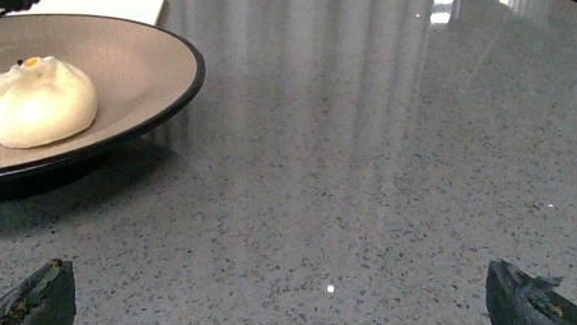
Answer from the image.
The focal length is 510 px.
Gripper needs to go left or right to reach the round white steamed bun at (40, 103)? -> Left, judging by the image.
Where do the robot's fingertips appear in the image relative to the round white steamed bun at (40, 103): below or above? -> In the image, the robot's fingertips are below the round white steamed bun at (40, 103).
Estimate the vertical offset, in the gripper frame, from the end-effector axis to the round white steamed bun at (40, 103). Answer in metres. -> The gripper should go 0.031 m down.
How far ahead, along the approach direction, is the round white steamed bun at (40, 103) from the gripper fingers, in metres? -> Roughly 0.154 m.
